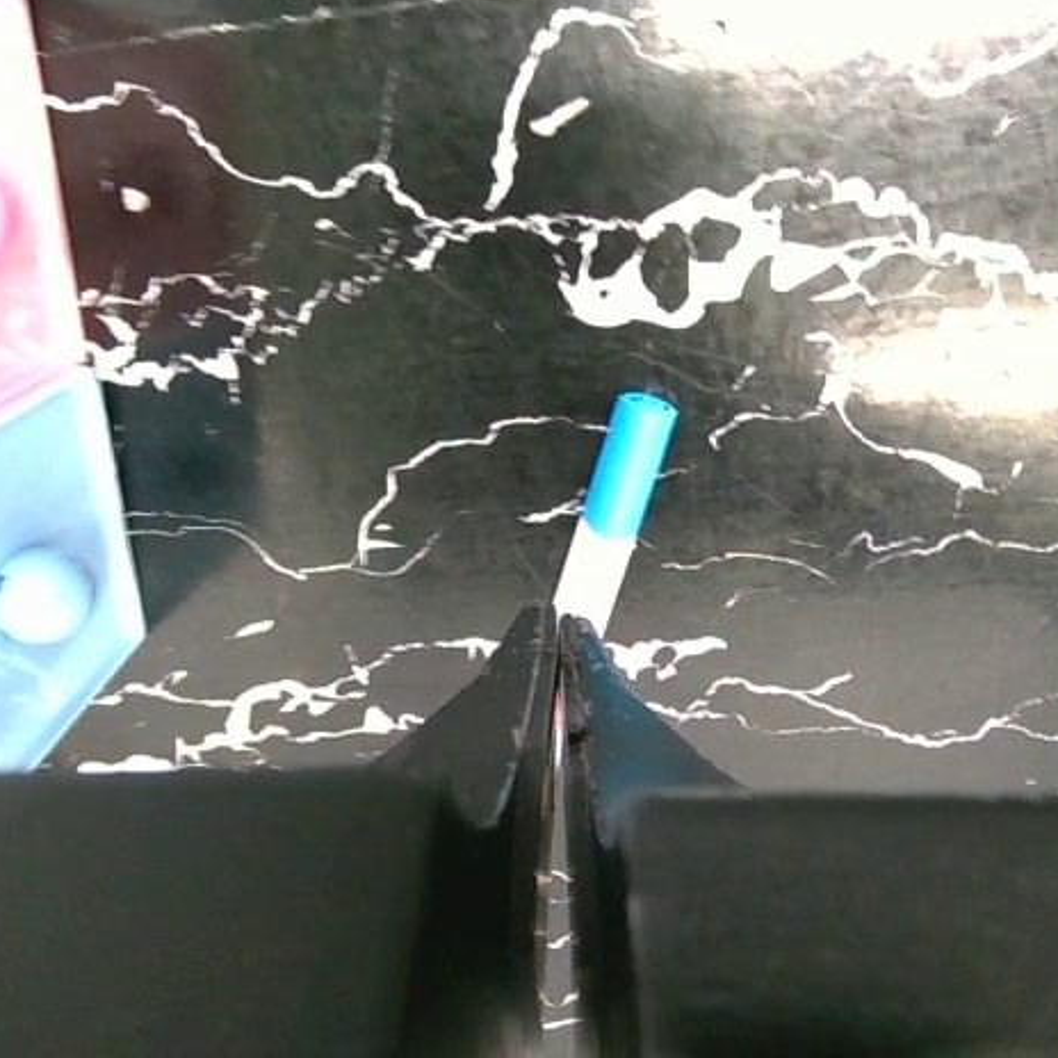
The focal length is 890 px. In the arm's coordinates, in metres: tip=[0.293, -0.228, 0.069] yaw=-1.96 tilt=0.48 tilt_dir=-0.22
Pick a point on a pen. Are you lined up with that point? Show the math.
Pen: at (612, 511)
Spot straight below the gripper: (586, 515)
Error right in the picture ≈ 0.006 m
Error up in the picture ≈ 0.001 m
Picture right, in the arm's axes = (cos(yaw), sin(yaw)) = (cos(-1.96), sin(-1.96)) = (-0.379, -0.925)
Picture up, in the arm's axes = (-sin(yaw), cos(yaw)) = (0.925, -0.379)
Move = error right × picture right + error up × picture up = 0.006 × (-0.379, -0.925) + 0.001 × (0.925, -0.379) = (-0.001, -0.006) m
Target = tip + move = (0.293, -0.228) + (-0.001, -0.006) = (0.292, -0.234) m
Distance to move = √((-0.001)² + (-0.006)²) = 0.006 m
Lined up (within 0.02 m)? 0.006 < 0.02, so yes
